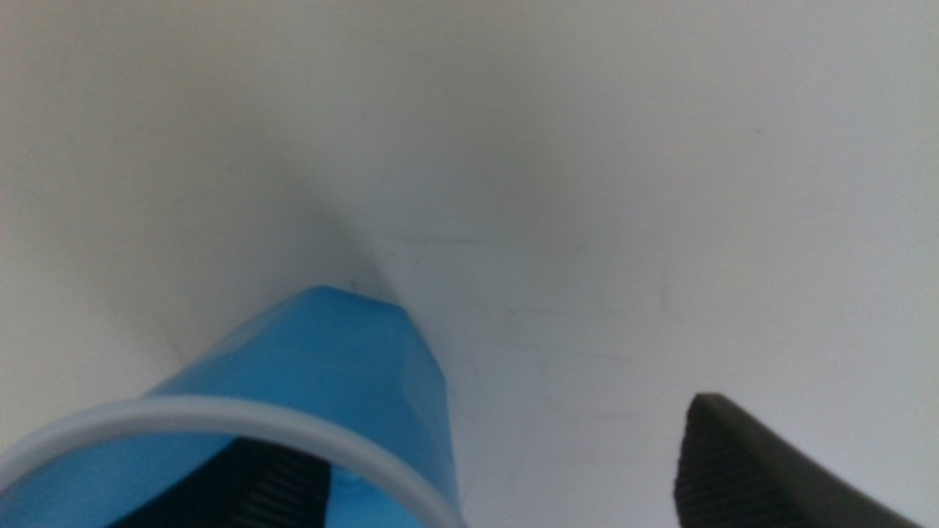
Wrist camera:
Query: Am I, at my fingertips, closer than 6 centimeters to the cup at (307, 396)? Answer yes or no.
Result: Yes.
